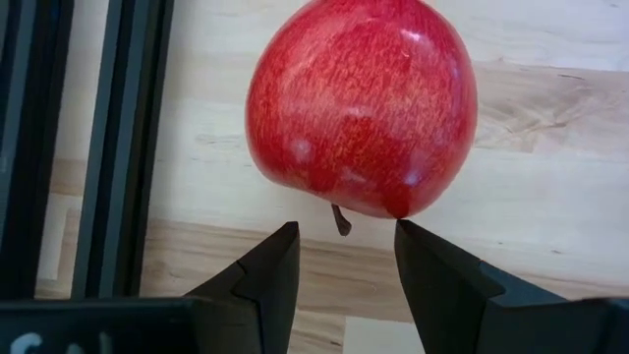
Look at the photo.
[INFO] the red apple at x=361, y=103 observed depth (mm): 84
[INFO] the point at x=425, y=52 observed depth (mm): 85
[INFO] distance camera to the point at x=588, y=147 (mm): 154
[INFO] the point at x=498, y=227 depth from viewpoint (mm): 154
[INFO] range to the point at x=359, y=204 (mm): 97
